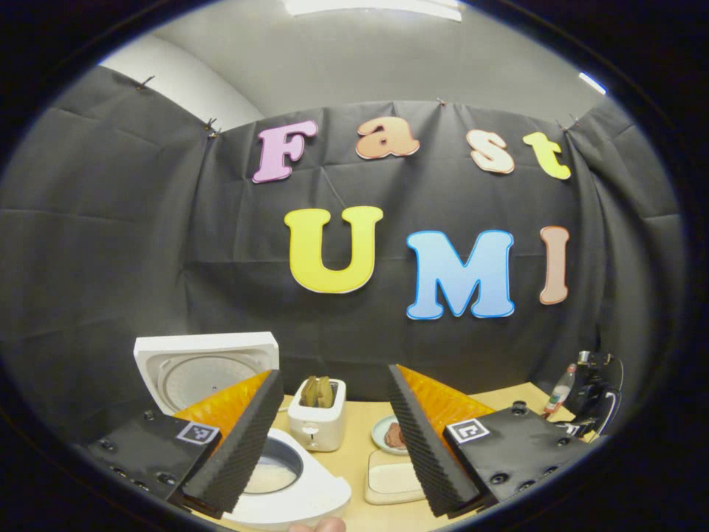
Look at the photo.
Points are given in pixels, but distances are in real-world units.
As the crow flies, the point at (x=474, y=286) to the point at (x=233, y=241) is 35.9 inches.
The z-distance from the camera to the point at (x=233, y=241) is 33.8 inches.
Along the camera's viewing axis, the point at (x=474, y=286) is 27.5 inches out.
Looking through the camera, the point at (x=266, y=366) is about 14.9 inches away.
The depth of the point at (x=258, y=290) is 31.9 inches.
